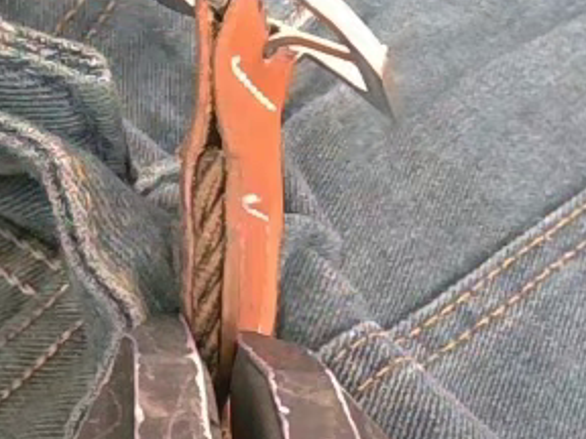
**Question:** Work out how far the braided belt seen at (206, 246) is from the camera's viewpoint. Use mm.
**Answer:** Roughly 102 mm.

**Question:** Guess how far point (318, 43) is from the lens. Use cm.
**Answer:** Looks like 12 cm.

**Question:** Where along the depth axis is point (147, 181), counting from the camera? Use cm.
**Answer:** About 14 cm from the camera.

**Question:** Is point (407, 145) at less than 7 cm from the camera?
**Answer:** No

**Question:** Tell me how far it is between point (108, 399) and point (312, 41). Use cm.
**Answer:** I get 7 cm.

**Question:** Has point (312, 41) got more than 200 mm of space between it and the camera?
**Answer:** No

